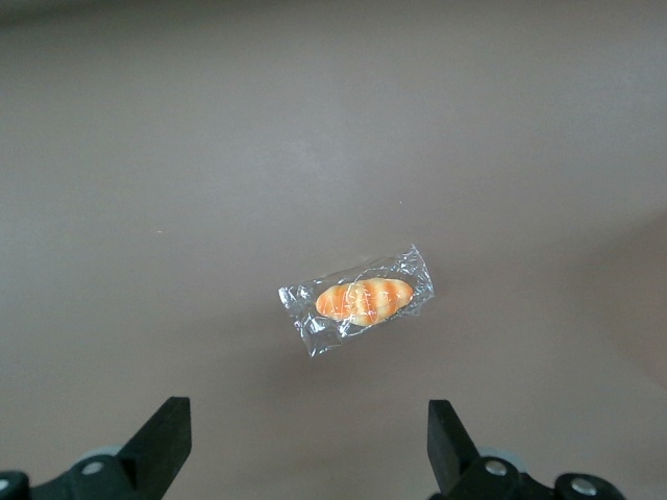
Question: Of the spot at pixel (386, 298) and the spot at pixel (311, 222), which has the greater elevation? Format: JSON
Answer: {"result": "spot at pixel (386, 298)"}

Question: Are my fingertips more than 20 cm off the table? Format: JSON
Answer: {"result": true}

